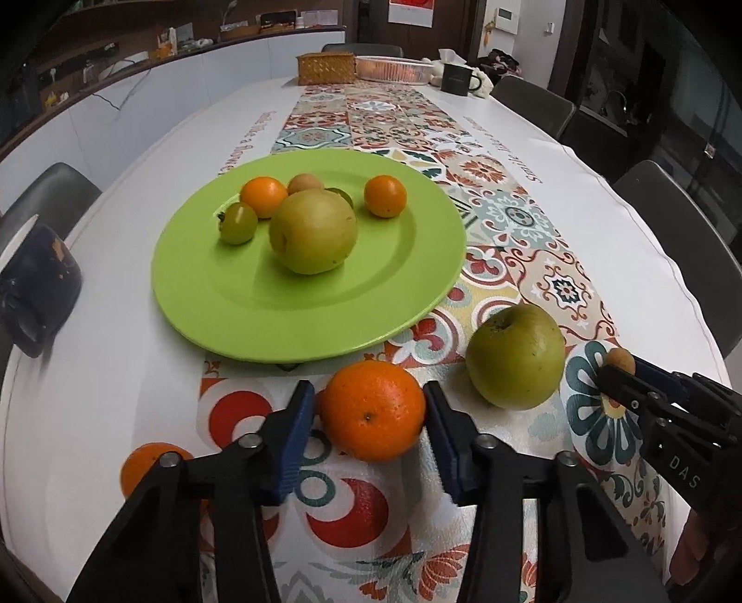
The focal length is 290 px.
I need the width of the small orange located at column 372, row 409. Use centimeters. Answer in JSON.
Answer: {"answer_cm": 4.0}
how far away is the black mug located at column 452, row 76 from the small orange located at column 372, row 409
Use centimeters. Answer in JSON.
Answer: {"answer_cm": 88.8}
